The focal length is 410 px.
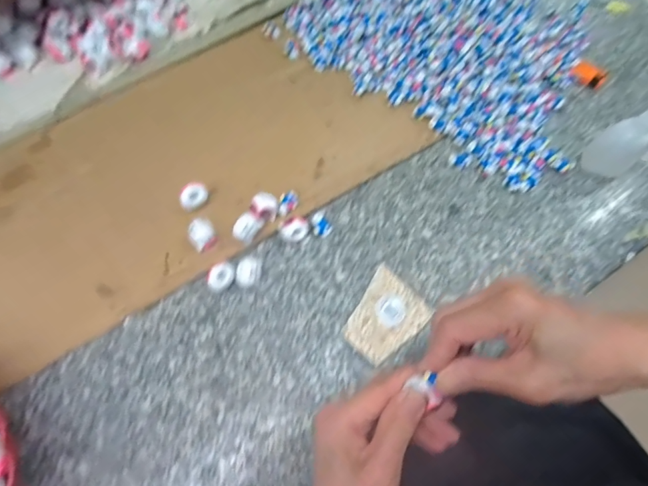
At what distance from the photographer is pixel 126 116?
1.467 ft

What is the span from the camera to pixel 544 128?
1.514ft

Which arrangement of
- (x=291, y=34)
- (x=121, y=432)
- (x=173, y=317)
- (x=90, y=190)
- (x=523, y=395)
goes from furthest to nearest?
(x=291, y=34), (x=90, y=190), (x=173, y=317), (x=121, y=432), (x=523, y=395)

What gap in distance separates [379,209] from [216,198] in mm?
162

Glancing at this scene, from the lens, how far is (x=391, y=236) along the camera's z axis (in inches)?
15.82

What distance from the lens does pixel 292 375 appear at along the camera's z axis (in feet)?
1.138

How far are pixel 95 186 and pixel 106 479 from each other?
0.263m

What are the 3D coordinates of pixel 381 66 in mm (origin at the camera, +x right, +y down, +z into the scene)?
(66, -203, 478)

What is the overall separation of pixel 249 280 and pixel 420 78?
295mm

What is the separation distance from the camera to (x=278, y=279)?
38.1 centimetres

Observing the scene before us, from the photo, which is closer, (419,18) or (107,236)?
(107,236)

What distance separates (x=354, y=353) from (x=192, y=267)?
0.546 ft

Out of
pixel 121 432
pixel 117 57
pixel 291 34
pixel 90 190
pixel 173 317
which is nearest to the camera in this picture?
pixel 121 432

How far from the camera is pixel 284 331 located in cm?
36.3

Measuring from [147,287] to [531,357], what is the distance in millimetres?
309

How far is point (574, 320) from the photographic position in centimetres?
23.5

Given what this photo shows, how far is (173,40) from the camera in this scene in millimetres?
475

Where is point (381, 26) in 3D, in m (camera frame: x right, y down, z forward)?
(0.068, -0.256, 0.491)

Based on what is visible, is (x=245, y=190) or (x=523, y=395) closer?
(x=523, y=395)

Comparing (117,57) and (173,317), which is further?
(117,57)

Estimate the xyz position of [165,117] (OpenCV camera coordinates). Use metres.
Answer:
(-0.170, -0.135, 0.445)

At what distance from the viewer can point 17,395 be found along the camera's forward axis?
339mm

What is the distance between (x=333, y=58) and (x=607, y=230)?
0.345 m
